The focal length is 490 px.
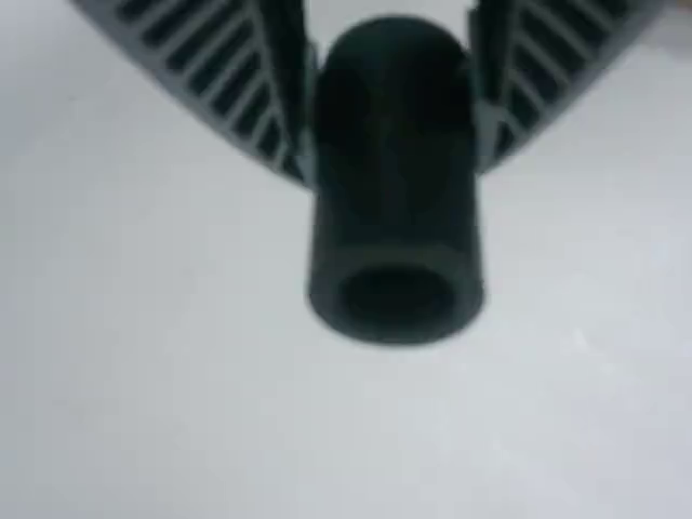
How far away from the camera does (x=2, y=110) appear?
7.27 inches

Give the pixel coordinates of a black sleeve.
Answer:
[395,260]
